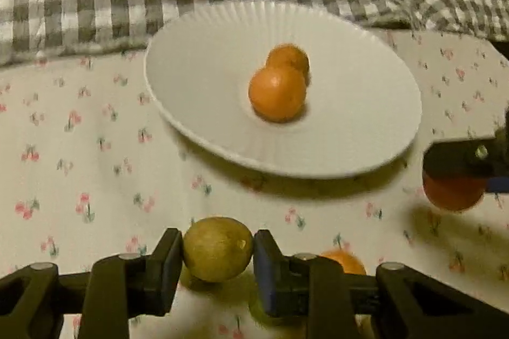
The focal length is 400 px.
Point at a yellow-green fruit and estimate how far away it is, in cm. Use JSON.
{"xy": [216, 250], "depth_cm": 14.2}
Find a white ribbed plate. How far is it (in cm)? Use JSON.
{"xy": [363, 114], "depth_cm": 29.7}
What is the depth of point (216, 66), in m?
0.327
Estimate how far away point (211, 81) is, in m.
0.314
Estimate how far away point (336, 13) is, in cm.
39.4
